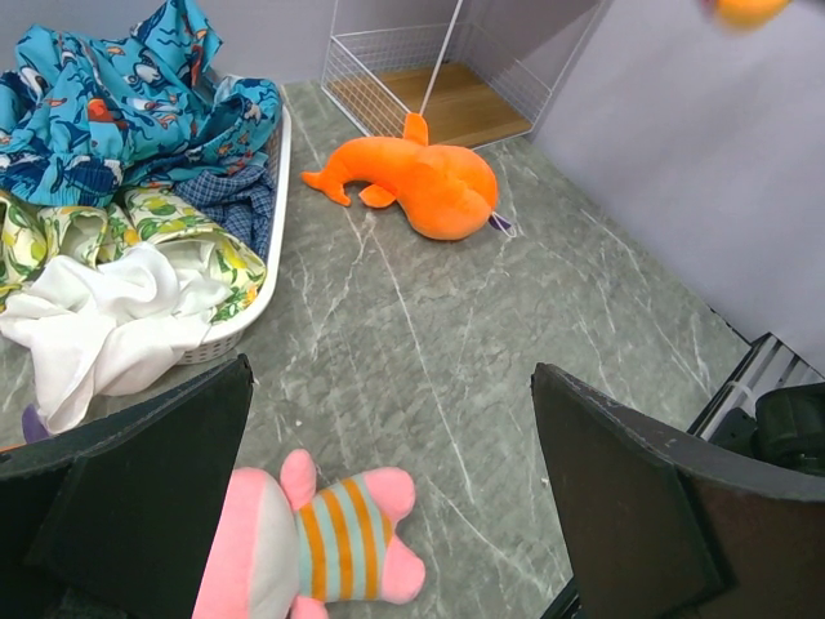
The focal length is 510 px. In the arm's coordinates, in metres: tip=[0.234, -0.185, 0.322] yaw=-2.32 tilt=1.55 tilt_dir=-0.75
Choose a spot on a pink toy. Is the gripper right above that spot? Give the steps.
Pink toy: at (297, 548)
Spot straight below the gripper: (295, 553)
Offset right in the picture ≈ 0.001 m
Offset up in the picture ≈ 0.004 m
Picture right, in the arm's axes = (cos(yaw), sin(yaw)) = (cos(-2.32), sin(-2.32)) = (-0.681, -0.732)
Picture up, in the arm's axes = (-sin(yaw), cos(yaw)) = (0.732, -0.681)
Move = offset right * picture right + offset up * picture up = 0.001 * (-0.681, -0.732) + 0.004 * (0.732, -0.681) = (0.002, -0.003) m
New position = tip + move = (0.234, -0.185) + (0.002, -0.003) = (0.236, -0.188) m
Distance to move = sqrt(0.002^2 + (-0.003)^2) = 0.004 m
Lined up (within 0.02 m)? 0.004 < 0.02, so yes
